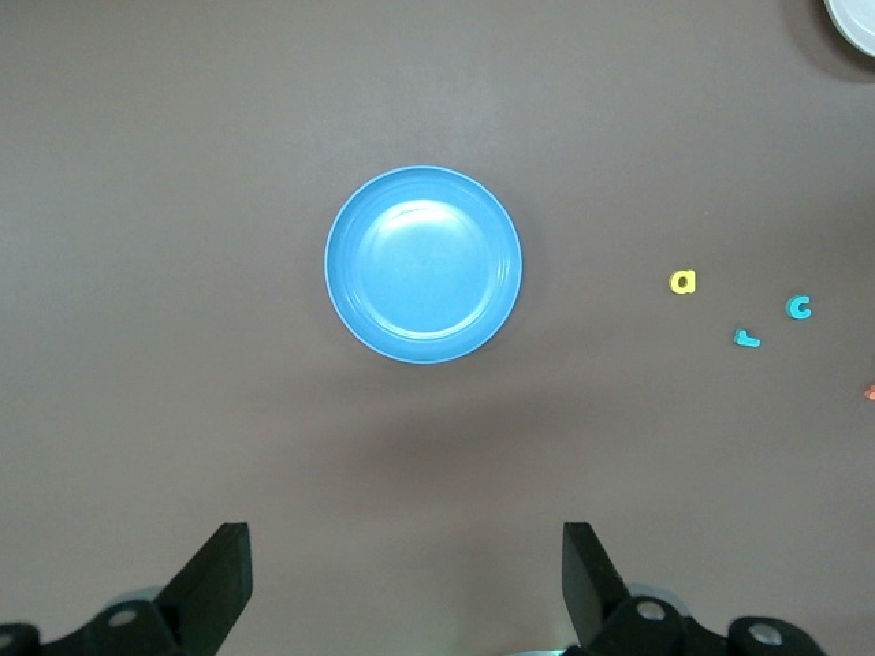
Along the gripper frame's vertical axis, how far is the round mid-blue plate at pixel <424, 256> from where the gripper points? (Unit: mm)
The gripper should go 108 millimetres up.
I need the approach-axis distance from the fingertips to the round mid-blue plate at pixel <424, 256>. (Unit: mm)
That'd be 394 millimetres.
